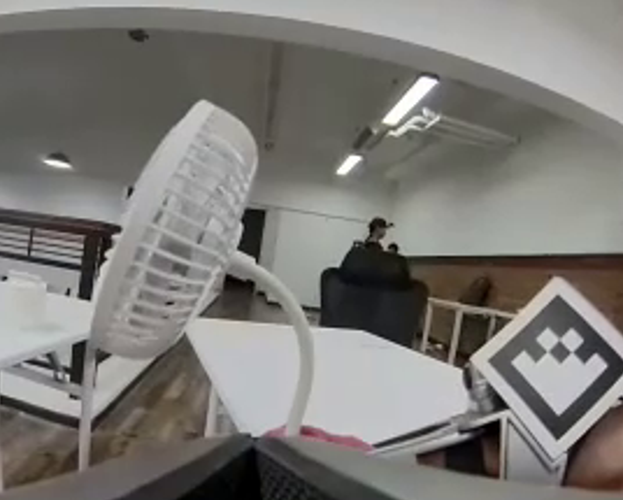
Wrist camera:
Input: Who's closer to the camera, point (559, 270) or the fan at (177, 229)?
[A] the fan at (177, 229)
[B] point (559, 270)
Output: A
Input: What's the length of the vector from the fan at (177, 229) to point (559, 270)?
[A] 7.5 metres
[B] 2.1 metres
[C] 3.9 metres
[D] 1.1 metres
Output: C
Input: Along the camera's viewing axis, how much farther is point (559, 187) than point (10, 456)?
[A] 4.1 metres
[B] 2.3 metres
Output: B
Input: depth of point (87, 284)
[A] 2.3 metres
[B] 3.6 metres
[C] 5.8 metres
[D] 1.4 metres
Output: D
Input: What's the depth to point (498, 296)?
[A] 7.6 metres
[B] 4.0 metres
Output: B
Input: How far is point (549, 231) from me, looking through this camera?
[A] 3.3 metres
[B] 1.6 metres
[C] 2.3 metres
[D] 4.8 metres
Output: A
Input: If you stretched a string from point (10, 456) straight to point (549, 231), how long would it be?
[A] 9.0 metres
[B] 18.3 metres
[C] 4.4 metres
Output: C
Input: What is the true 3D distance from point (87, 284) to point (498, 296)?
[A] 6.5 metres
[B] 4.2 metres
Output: B
